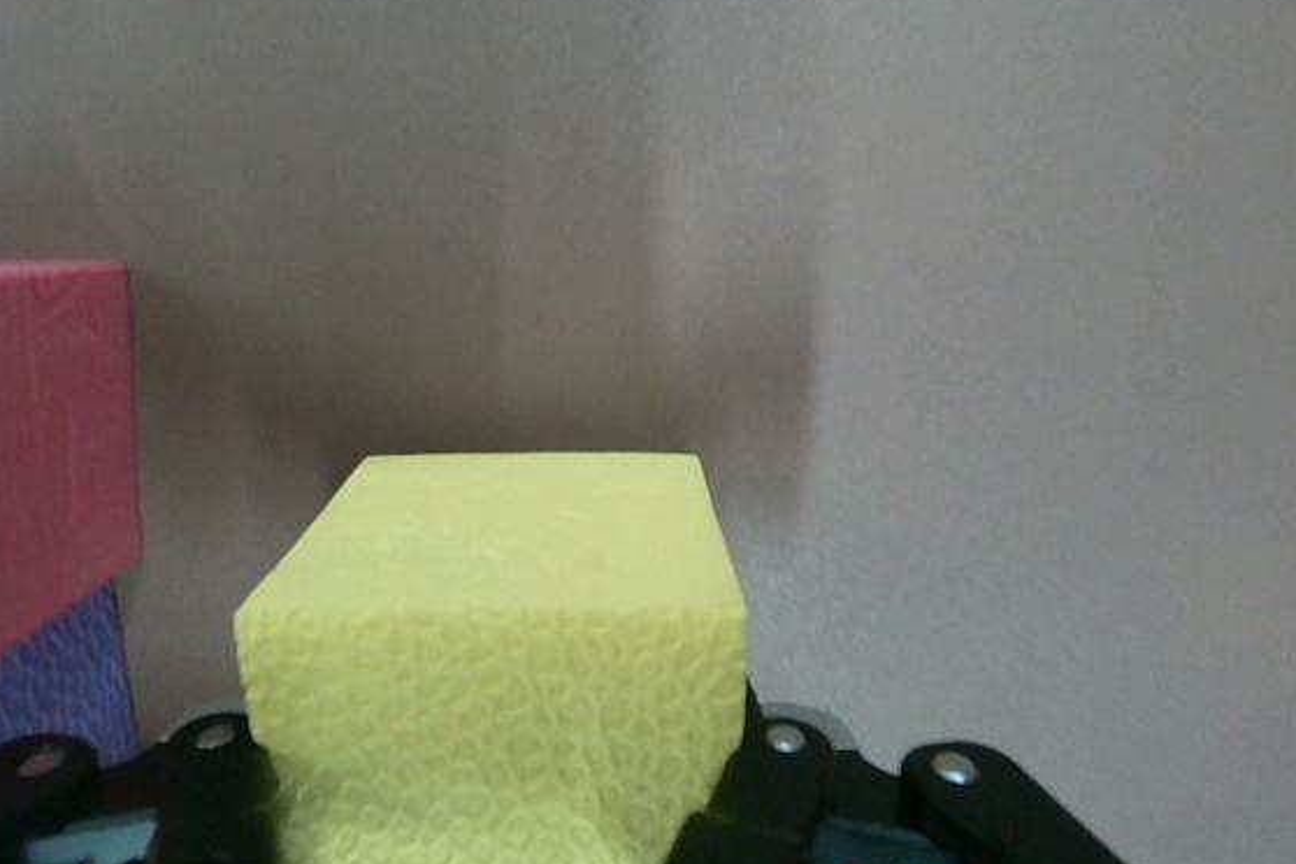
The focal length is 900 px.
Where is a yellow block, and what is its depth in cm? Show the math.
Position in the image: (493, 651)
Opposite edges: (242, 673), (744, 673)
Size in pixels = 744 − 242 = 502 px
True size ≈ 5.9 cm
Depth = focal length × true size / size in pixels = 900 × 5.9 / 502 = 10.6 cm
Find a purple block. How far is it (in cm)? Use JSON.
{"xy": [66, 684], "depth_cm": 16.3}
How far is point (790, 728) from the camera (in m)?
0.12
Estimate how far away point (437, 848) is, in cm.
11.0
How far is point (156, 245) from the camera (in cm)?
17.2
